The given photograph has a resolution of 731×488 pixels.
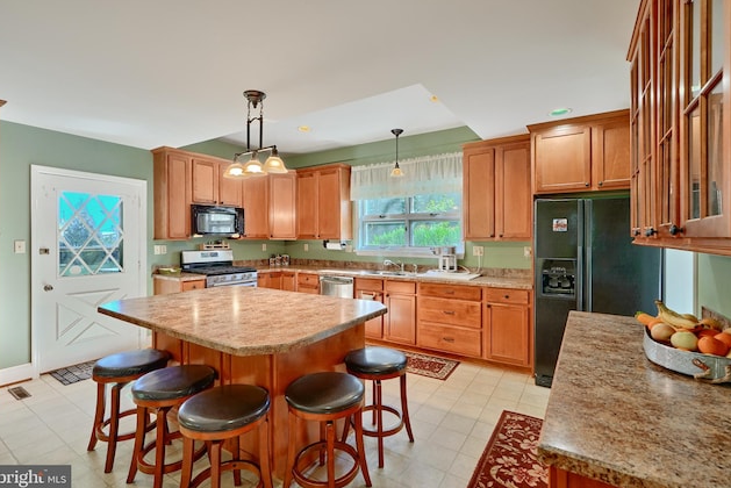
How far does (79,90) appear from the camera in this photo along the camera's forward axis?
2.49 m

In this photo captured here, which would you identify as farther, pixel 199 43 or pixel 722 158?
pixel 199 43

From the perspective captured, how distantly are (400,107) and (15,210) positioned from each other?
378 cm

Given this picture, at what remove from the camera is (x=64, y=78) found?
2314 mm

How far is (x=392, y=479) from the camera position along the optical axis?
1874 millimetres

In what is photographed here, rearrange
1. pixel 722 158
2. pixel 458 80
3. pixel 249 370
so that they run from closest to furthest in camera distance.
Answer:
1. pixel 722 158
2. pixel 249 370
3. pixel 458 80

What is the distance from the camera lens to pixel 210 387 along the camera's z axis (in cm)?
184

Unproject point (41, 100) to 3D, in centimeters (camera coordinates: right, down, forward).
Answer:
(-254, -112, 266)

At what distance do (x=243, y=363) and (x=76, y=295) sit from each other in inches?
114

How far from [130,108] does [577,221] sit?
3.88 metres

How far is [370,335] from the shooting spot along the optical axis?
4.17 metres

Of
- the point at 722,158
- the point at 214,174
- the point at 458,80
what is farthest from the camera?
the point at 214,174

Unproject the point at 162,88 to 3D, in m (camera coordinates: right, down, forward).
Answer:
(-1.49, -1.13, 2.49)

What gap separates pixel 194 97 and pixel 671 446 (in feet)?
10.4

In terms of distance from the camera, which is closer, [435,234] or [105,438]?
[105,438]

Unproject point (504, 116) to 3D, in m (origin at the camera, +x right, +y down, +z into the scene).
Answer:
(1.21, -1.11, 2.99)

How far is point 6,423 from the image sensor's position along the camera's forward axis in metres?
2.42

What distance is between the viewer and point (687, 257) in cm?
212

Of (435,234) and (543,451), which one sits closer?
(543,451)

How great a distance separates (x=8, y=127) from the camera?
3116mm

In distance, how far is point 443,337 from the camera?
366 cm

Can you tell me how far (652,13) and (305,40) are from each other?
155cm

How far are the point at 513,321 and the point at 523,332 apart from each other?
0.44ft
